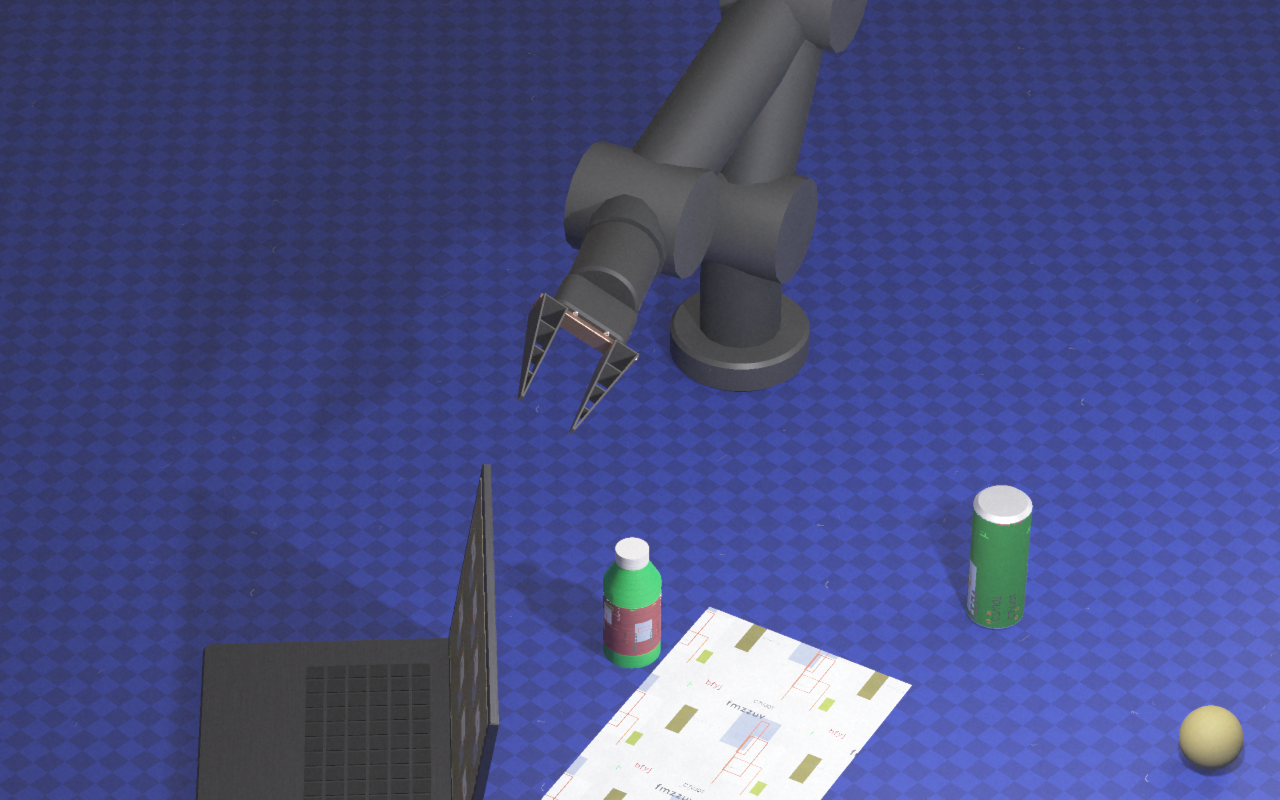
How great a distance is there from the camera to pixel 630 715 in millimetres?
3902

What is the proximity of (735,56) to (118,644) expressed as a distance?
79.8 cm

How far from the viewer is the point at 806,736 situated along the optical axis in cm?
388.2

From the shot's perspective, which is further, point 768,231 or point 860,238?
point 860,238

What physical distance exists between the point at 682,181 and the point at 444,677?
520mm

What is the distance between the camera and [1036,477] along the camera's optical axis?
4.168 meters

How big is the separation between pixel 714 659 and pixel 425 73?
0.987m

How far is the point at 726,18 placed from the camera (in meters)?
4.142

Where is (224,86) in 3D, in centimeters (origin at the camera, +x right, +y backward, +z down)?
(-44.5, -467.6, -33.6)

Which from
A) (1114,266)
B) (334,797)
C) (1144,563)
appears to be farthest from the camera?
(1114,266)

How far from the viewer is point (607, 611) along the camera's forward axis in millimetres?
3925

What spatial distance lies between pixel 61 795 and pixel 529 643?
1.487 ft

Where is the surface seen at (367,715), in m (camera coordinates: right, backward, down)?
(-0.243, -3.883, 0.281)

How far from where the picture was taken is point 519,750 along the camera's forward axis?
12.684ft

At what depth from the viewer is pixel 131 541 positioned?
408.7cm

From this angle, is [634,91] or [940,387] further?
[634,91]

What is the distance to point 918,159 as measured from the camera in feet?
15.016
